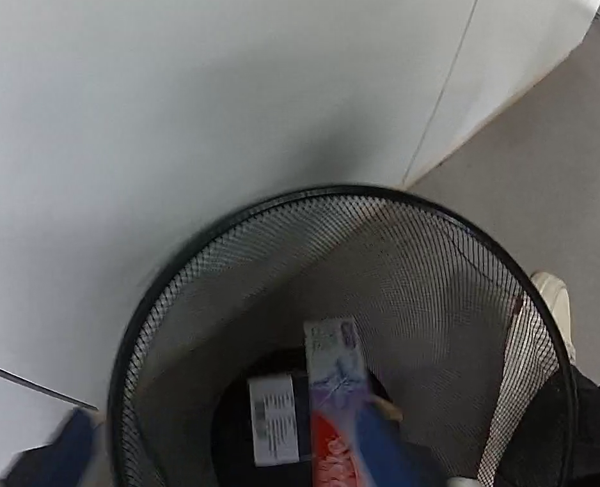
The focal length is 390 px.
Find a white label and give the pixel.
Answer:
[275,422]

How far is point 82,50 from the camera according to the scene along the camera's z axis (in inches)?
3.12

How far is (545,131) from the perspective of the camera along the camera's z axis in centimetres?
74.6

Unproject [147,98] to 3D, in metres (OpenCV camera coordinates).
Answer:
(-0.044, -0.046, 0.108)

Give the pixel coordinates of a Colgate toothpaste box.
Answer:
(345, 466)

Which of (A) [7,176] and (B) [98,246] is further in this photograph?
(B) [98,246]

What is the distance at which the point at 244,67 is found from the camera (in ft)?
0.424

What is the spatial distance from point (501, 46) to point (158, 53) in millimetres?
388

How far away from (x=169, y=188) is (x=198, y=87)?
0.148ft

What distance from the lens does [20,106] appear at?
0.249ft

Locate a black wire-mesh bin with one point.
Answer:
[125, 390]

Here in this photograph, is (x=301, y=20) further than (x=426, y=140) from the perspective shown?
No

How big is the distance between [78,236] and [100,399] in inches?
7.22

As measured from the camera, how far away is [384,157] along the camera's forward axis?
32.3cm

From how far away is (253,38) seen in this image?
0.398 ft

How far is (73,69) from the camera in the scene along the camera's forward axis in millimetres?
82

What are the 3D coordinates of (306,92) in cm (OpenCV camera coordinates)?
(0.5, -6.8, 16.9)

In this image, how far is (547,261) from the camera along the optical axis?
569mm

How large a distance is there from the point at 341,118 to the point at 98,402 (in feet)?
0.846

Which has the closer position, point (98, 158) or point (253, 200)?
point (98, 158)
